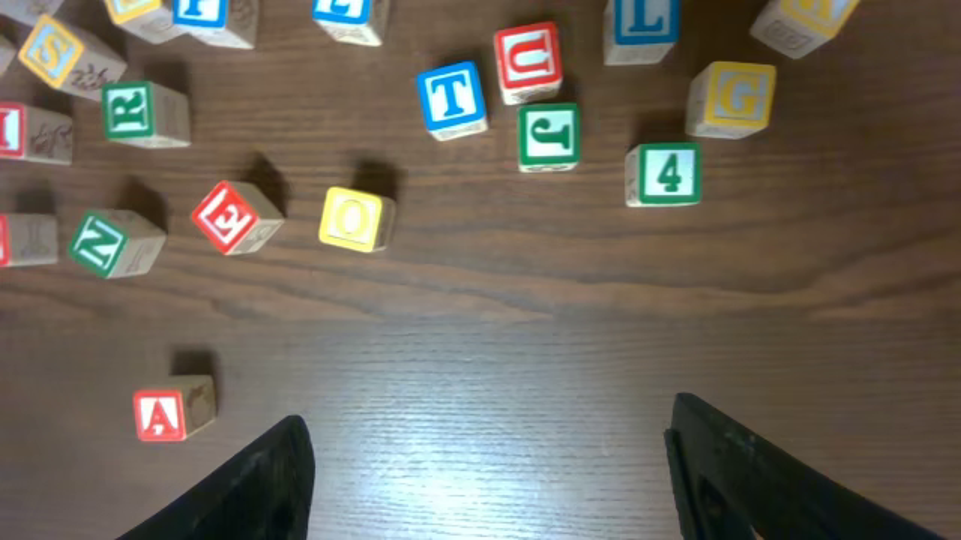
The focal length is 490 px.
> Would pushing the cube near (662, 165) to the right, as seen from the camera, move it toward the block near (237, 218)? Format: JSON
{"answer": "no"}
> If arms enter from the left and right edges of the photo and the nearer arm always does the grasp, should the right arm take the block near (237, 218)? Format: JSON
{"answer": "no"}
